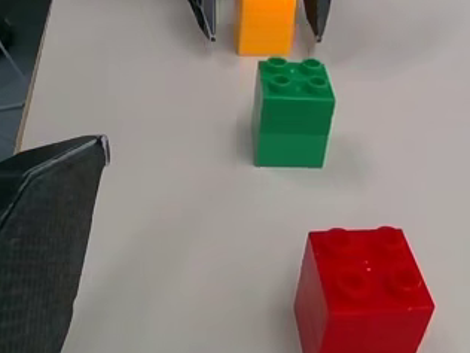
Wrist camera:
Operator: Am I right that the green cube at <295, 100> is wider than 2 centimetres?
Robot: yes
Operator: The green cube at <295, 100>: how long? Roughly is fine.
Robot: ~5 centimetres
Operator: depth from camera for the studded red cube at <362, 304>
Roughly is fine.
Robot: ~16 centimetres
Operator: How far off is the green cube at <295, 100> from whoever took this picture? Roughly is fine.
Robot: ~24 centimetres
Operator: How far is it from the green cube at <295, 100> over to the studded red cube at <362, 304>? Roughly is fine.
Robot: ~10 centimetres
